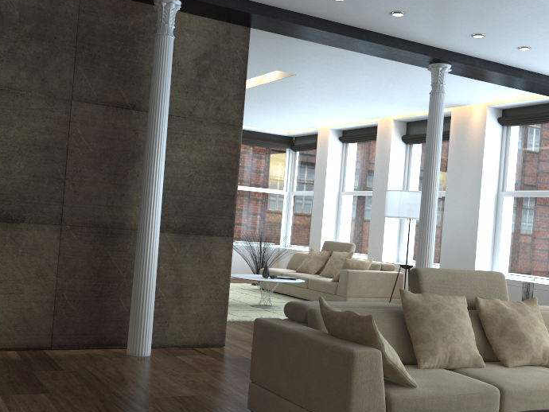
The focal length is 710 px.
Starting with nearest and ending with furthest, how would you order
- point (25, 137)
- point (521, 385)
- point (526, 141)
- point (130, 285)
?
point (521, 385)
point (25, 137)
point (130, 285)
point (526, 141)

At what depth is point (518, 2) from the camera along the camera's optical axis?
547 centimetres

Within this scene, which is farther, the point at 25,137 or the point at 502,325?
the point at 25,137

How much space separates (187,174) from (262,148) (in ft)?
28.0

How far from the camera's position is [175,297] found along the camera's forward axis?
6.11 metres

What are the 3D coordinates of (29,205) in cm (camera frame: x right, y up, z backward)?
(-192, 0, -550)

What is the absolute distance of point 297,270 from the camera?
37.8 ft

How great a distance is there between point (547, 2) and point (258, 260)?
323 inches

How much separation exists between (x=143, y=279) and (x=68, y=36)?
2.03 m

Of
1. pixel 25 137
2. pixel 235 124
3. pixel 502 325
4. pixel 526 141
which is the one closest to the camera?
pixel 502 325

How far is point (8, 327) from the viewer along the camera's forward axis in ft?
17.8

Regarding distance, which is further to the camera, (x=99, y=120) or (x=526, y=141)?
(x=526, y=141)

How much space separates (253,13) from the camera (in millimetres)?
5958

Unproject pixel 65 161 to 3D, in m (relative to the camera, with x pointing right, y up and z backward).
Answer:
(-1.67, 0.35, -5.63)

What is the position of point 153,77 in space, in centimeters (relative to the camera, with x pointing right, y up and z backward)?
(-98, 104, -573)

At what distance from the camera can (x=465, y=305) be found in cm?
439

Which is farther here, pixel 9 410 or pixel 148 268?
pixel 148 268

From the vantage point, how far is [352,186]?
42.6 feet

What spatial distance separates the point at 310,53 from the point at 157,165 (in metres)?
2.66

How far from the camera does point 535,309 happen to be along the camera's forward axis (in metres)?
4.67

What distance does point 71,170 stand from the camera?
5658 mm

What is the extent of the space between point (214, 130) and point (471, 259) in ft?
16.4

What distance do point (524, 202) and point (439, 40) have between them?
3.65 metres
